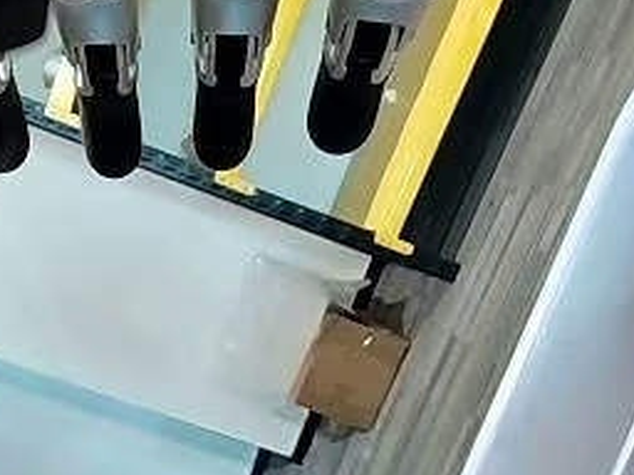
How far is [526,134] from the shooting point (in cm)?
134.2

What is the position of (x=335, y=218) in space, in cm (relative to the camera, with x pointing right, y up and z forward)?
(3.1, 3.3, 148.5)

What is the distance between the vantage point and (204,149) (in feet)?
0.597

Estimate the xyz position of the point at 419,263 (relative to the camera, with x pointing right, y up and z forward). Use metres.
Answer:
(0.181, -0.049, 1.455)

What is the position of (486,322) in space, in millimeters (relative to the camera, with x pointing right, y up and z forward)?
(257, -135, 1252)

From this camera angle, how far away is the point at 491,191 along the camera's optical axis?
1.377 m

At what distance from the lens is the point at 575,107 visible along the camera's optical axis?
1.236 m

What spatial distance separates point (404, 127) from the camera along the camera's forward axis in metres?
1.427

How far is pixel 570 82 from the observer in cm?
127.4

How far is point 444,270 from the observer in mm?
1423

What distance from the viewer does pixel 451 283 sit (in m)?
1.393

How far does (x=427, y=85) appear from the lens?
4.603 ft
